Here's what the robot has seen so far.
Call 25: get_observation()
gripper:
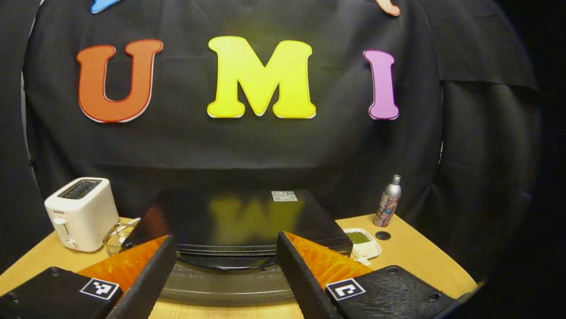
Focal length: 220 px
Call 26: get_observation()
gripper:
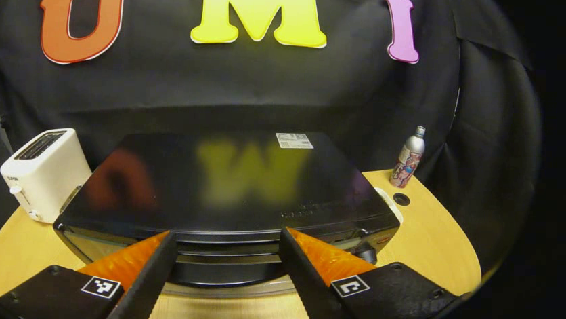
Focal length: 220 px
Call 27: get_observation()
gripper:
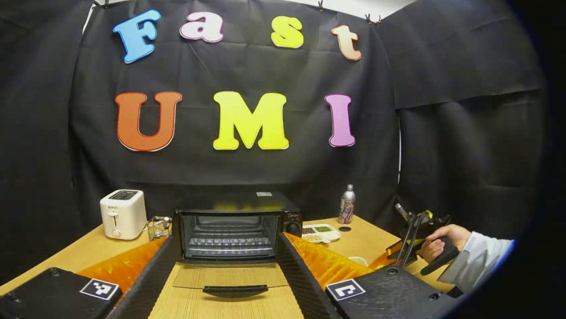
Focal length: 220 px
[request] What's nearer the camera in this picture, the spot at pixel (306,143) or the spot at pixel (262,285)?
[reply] The spot at pixel (262,285)
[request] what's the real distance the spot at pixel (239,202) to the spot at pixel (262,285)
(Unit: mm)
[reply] 267 mm
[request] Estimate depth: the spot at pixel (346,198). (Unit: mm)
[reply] 820 mm
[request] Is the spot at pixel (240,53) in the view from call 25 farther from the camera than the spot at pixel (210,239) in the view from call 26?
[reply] Yes
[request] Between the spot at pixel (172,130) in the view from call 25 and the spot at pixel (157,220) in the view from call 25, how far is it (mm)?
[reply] 365 mm
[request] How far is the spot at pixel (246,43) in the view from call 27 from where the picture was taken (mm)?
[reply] 915 mm
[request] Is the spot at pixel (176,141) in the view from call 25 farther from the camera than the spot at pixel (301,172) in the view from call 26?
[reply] Yes
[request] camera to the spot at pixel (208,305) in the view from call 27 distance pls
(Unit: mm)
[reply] 336 mm
